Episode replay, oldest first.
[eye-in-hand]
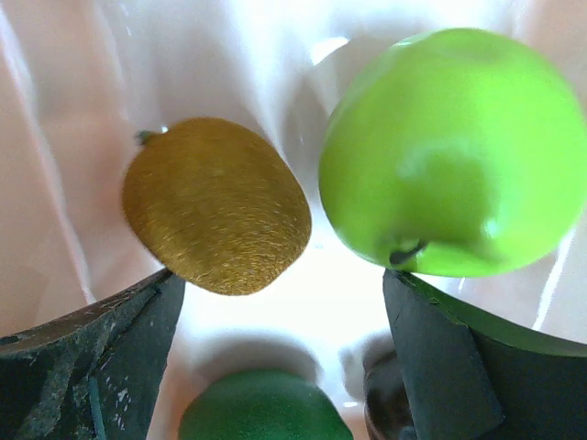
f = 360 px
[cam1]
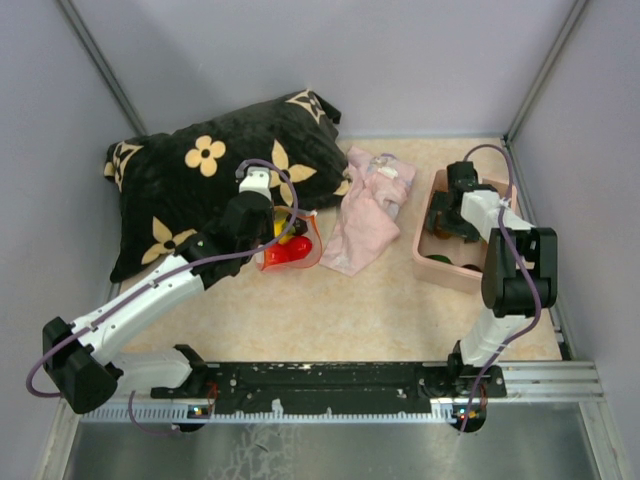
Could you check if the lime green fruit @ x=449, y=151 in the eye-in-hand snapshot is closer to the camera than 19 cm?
yes
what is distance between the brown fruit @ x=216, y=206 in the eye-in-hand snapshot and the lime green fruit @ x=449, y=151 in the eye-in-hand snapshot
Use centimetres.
7.3 cm
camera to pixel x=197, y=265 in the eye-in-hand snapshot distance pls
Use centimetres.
12.1 cm
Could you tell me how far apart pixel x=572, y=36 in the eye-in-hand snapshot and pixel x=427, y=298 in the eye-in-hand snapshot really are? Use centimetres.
12.1 cm
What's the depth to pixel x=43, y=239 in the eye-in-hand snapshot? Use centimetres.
16.7 cm
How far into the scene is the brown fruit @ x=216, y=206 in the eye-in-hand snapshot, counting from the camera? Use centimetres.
11.9 cm
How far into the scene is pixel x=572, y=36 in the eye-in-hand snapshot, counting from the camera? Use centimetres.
13.8 cm
